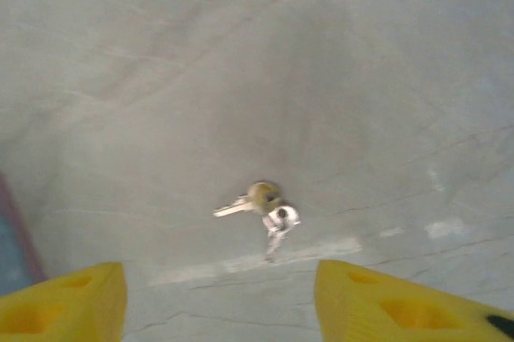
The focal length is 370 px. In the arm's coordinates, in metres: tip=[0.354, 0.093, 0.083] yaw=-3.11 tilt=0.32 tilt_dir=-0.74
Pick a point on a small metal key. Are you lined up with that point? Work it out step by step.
Small metal key: at (261, 199)
Going straight down, the gripper lands at: (254, 185)
Error right in the picture ≈ 0.004 m
Error up in the picture ≈ -0.006 m
Picture right, in the arm's axes = (cos(yaw), sin(yaw)) = (cos(-3.11), sin(-3.11)) = (-1.000, -0.032)
Picture up, in the arm's axes = (-sin(yaw), cos(yaw)) = (0.032, -1.000)
Move = error right * picture right + error up * picture up = 0.004 * (-1.000, -0.032) + (-0.006) * (0.032, -1.000) = (-0.004, 0.006) m
Target = tip + move = (0.354, 0.093) + (-0.004, 0.006) = (0.350, 0.099) m
Length of the move = sqrt((-0.004)^2 + 0.006^2) = 0.007 m
Lined up (within 0.02 m)? 0.007 < 0.02, so yes
